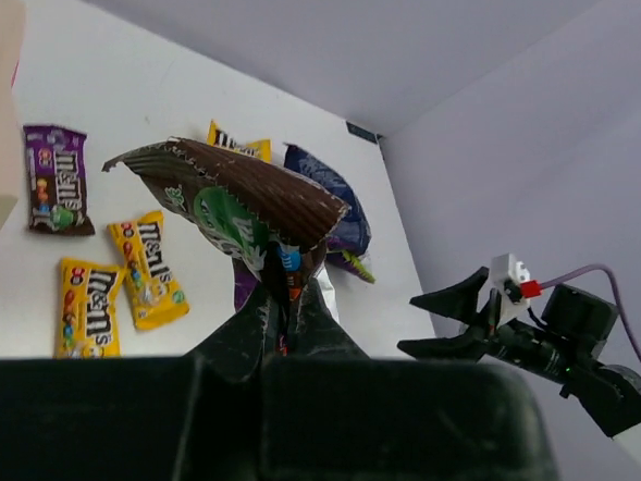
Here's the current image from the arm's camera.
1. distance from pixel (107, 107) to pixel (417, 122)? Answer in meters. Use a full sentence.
Pixel (107, 107) and pixel (417, 122) are 0.722 meters apart.
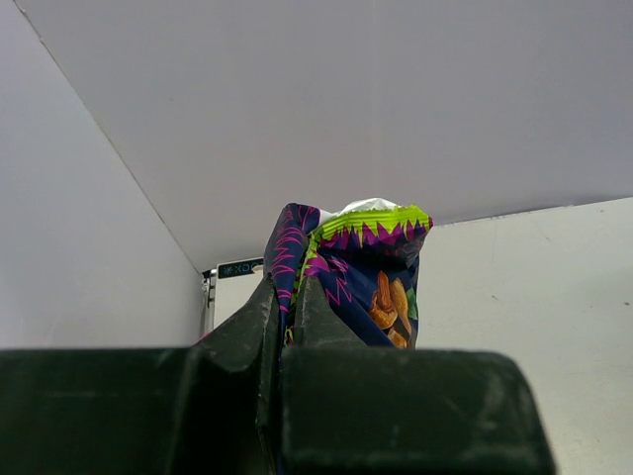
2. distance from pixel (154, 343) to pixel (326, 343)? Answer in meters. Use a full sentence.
Pixel (154, 343) and pixel (326, 343) are 0.571 meters apart.
